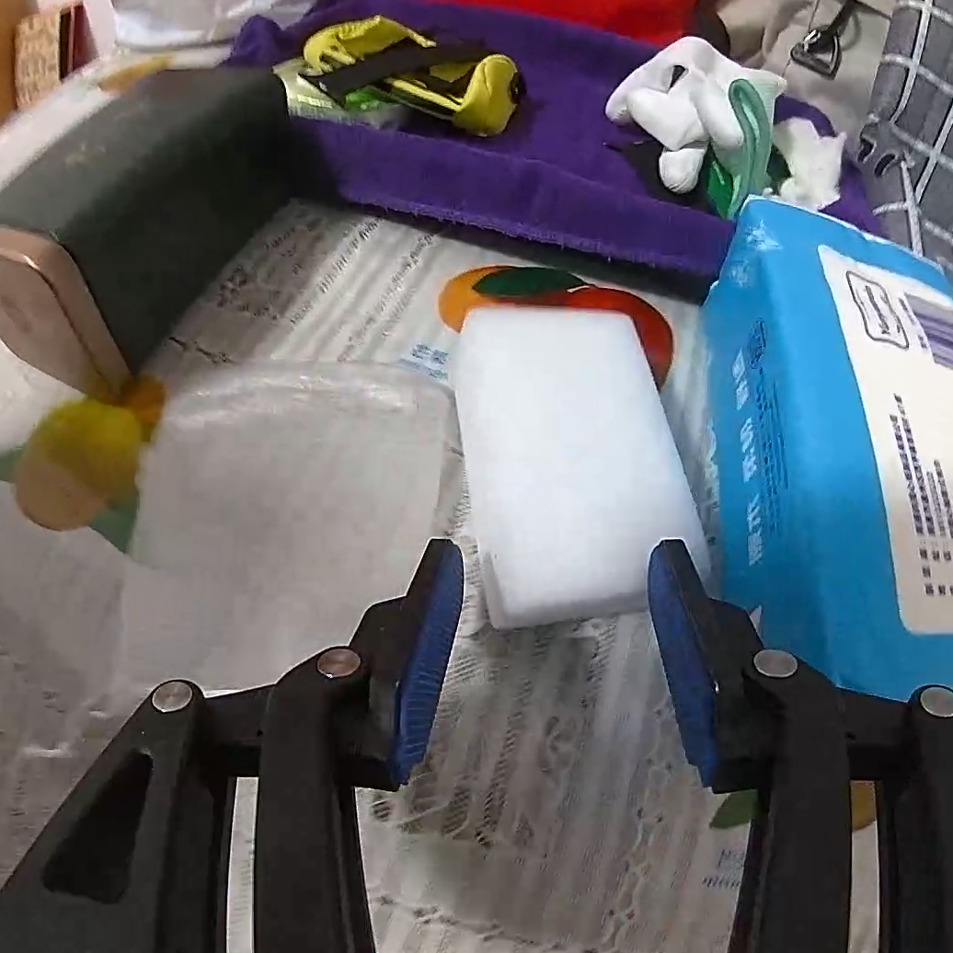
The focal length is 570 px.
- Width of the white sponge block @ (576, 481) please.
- 0.053 m.
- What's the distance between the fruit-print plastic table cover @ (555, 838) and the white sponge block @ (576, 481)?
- 0.086 m.
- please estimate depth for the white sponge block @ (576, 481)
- 0.132 m.
